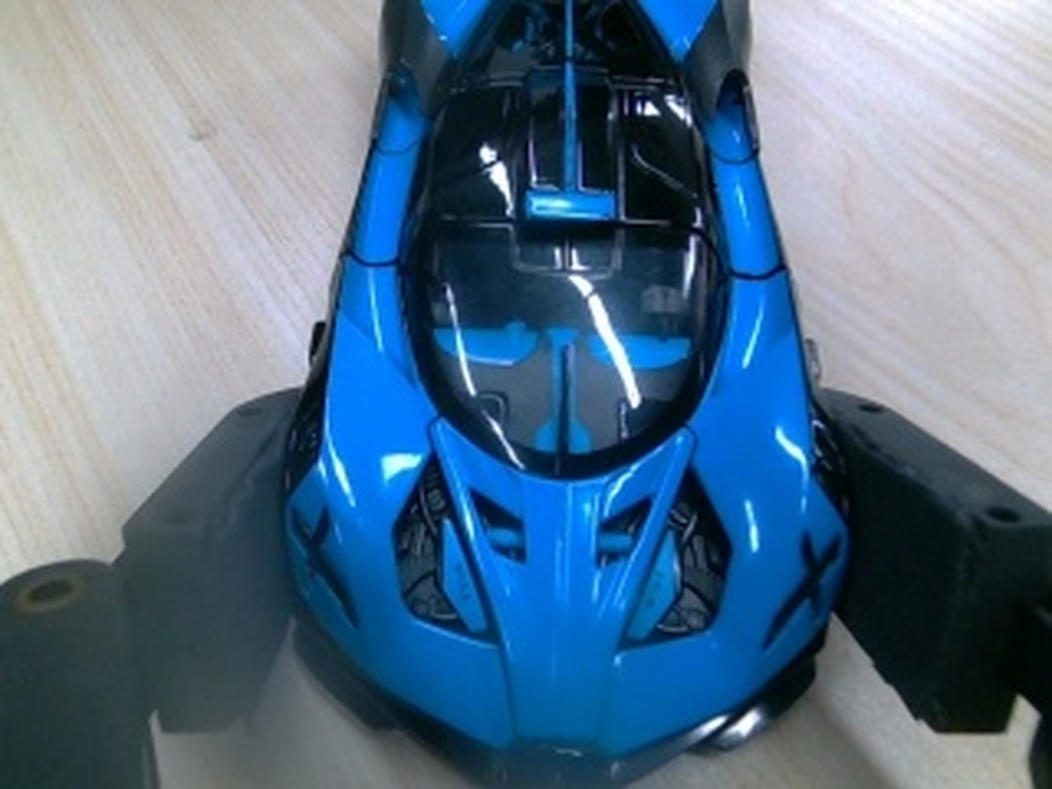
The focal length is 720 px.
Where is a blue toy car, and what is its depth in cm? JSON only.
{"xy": [567, 524], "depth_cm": 8.3}
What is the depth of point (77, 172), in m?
0.146
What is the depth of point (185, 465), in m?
0.072
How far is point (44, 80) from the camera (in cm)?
16.2
